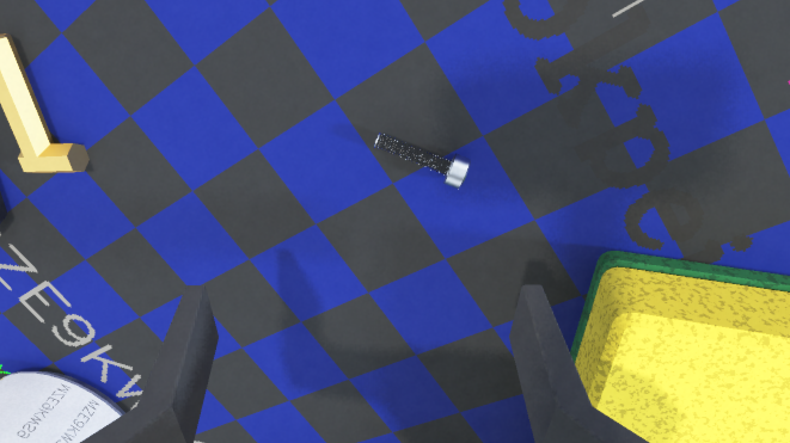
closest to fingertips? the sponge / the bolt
the bolt
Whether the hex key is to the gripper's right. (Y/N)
N
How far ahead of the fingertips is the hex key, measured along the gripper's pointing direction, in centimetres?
approx. 5.1 centimetres
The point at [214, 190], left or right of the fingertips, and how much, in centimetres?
4.0 centimetres to the left
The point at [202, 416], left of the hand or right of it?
left
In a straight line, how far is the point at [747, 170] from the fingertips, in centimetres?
approx. 8.7 centimetres
